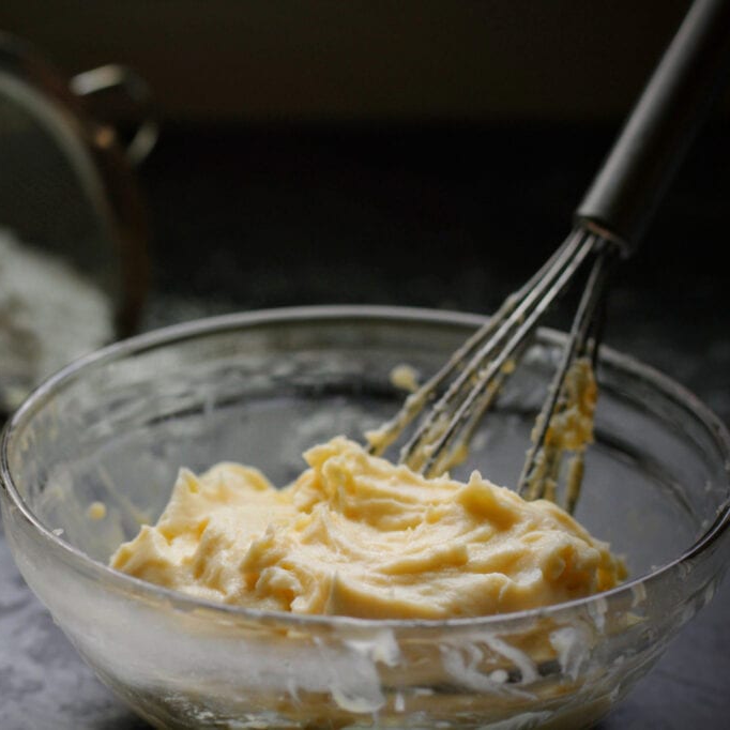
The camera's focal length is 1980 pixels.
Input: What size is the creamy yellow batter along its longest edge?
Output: About 121 mm
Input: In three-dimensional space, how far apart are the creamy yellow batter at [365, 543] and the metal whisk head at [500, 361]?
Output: About 65 mm
